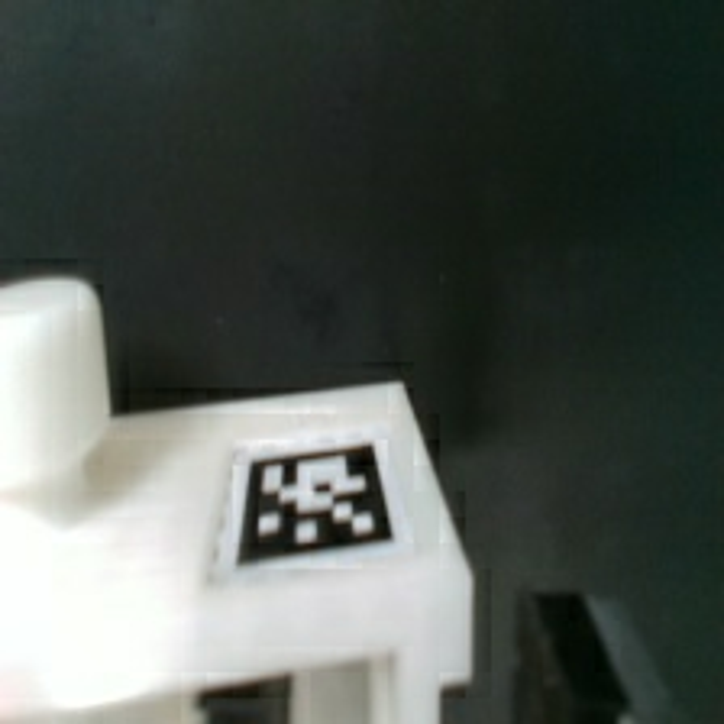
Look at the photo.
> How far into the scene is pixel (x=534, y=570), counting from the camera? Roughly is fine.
11 cm.
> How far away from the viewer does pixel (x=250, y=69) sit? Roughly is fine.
9 cm.
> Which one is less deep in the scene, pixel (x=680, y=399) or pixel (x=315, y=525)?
Pixel (x=315, y=525).
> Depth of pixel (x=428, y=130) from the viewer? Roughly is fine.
9 cm.
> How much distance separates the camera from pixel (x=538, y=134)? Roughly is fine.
10 cm.
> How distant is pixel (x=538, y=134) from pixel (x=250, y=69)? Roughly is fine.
5 cm.
